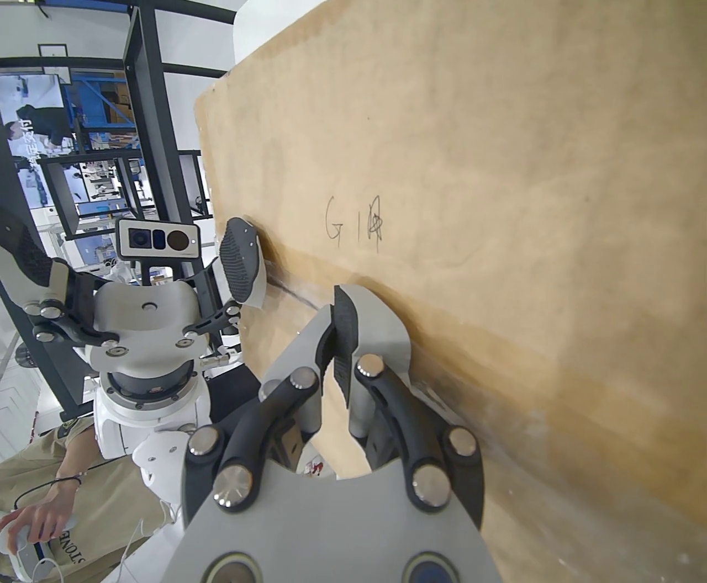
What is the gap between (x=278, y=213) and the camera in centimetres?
16.3

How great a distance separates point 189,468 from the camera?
61 mm

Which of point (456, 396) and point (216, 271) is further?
point (216, 271)

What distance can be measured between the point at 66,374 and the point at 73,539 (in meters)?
0.381

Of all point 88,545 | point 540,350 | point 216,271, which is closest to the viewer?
point 540,350

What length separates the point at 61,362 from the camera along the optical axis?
517 millimetres

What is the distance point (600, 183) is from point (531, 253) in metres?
0.021

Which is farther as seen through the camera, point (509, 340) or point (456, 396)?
point (456, 396)

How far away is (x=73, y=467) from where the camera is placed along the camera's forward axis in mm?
506

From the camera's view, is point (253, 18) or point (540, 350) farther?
point (253, 18)

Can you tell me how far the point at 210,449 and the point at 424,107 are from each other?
11.2cm

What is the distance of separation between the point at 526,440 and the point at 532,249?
63 millimetres

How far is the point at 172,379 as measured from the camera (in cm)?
21.1

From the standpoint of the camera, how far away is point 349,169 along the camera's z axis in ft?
0.363

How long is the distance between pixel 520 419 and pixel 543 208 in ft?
0.216

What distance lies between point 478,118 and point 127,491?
3.073ft

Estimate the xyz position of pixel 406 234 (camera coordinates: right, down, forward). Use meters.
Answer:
(0.022, -0.018, 0.098)

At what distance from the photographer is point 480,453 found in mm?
64

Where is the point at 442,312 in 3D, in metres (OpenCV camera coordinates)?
(0.035, 0.011, 0.095)

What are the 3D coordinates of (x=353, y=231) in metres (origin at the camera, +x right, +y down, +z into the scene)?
(0.004, -0.023, 0.118)

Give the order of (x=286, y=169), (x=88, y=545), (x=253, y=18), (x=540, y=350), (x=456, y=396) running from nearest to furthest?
1. (x=540, y=350)
2. (x=456, y=396)
3. (x=286, y=169)
4. (x=253, y=18)
5. (x=88, y=545)

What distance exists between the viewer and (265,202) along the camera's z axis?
0.170m

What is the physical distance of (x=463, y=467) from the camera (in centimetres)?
6.1
